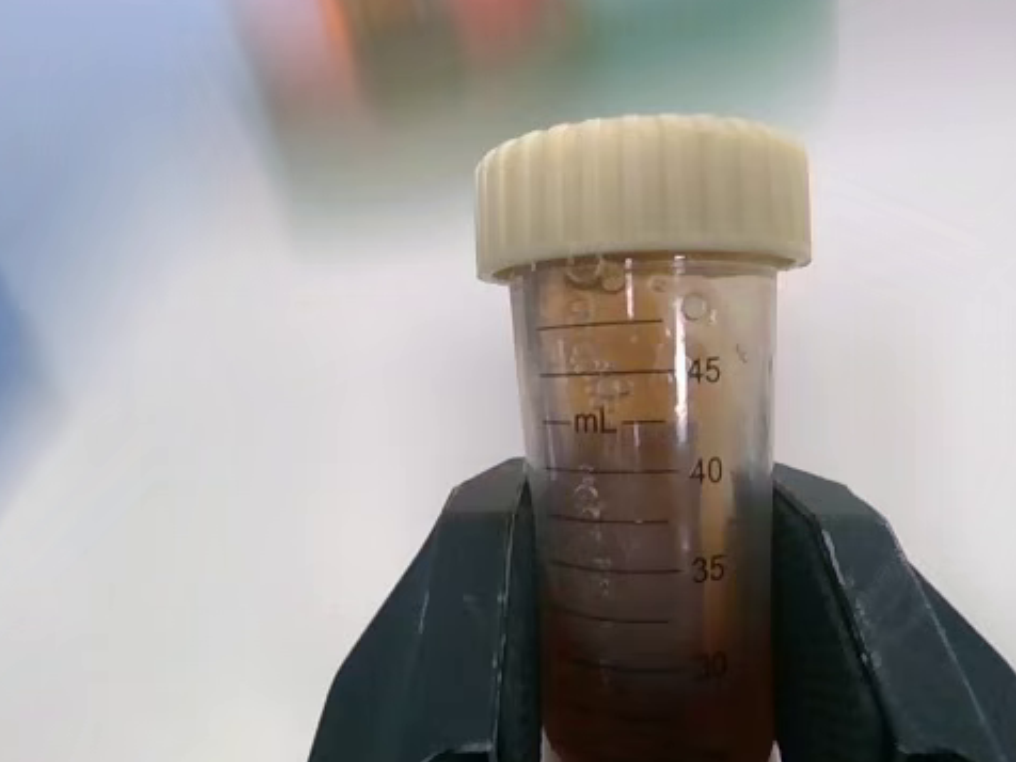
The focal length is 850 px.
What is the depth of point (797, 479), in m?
0.086
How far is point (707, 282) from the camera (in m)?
0.076
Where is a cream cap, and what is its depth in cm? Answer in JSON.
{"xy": [624, 182], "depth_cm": 7.3}
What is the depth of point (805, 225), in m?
0.081
